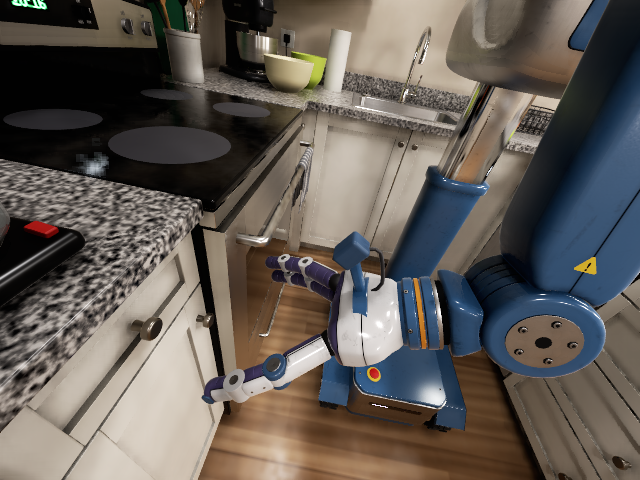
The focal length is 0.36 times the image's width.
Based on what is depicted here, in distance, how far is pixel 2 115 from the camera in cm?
49.3

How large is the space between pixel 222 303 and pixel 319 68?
4.284 feet

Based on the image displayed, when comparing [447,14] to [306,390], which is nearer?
[306,390]

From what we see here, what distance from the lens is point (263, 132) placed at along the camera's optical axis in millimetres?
670

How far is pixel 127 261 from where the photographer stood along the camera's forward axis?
0.846ft

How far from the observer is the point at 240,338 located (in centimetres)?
67.0

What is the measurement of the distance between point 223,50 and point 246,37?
1.603ft

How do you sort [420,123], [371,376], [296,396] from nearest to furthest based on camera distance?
[371,376]
[296,396]
[420,123]

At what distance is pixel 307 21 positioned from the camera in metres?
1.46

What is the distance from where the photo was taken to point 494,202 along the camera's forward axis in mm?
1336

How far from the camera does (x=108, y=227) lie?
292 mm

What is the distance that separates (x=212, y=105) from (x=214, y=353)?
741 millimetres

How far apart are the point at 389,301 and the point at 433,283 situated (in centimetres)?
3.8

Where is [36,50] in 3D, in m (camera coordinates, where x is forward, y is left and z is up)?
(0.568, 0.638, 0.426)

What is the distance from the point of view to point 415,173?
1.30 meters

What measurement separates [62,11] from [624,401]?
1.75 m

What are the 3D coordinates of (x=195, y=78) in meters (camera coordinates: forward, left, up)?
(1.014, 0.500, 0.648)

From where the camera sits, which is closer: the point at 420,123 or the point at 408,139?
the point at 420,123

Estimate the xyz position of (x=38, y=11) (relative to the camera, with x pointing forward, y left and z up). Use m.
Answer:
(0.554, 0.618, 0.501)

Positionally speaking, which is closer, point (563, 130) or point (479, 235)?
point (563, 130)

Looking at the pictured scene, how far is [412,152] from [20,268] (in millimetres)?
1316

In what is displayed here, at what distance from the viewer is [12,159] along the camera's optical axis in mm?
377

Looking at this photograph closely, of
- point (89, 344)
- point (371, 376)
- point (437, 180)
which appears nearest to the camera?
point (89, 344)
